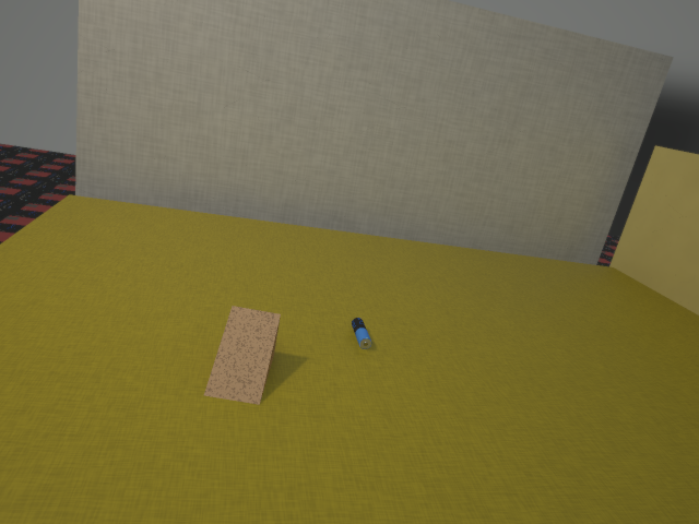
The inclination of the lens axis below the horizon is 19°.
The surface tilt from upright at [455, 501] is 90°.
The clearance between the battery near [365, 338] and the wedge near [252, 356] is 9.7 centimeters.
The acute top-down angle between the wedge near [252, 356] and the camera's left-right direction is 90°.
